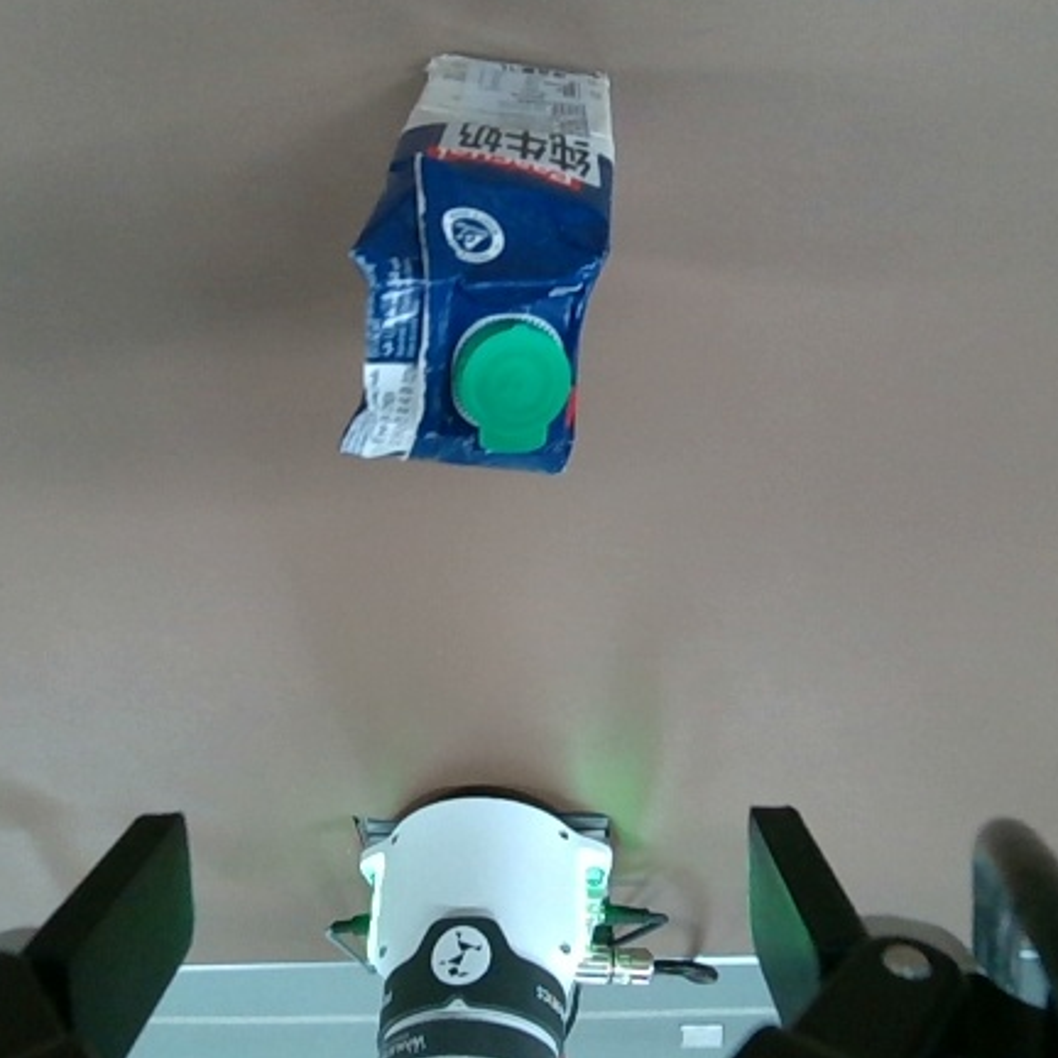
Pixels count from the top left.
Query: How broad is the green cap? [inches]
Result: 1.3 in.
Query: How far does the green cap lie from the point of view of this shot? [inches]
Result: 10.1 in.
